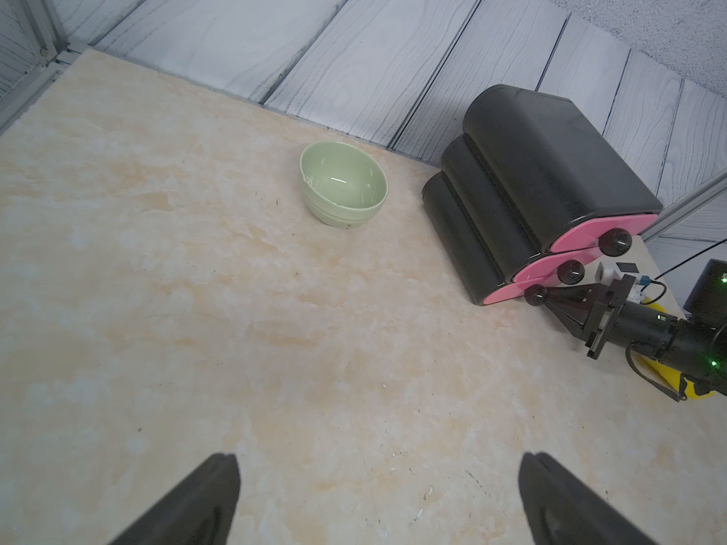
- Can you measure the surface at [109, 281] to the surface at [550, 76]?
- Roughly 61.7cm.
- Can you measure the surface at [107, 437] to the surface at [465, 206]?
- Roughly 43.1cm.
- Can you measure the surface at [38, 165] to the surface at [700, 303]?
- Roughly 70.6cm.
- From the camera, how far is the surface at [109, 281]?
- Roughly 28.7cm.
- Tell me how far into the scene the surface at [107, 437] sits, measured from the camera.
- Roughly 23.0cm.
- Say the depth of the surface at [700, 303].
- Roughly 31.9cm.
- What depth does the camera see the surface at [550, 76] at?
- Roughly 46.7cm.
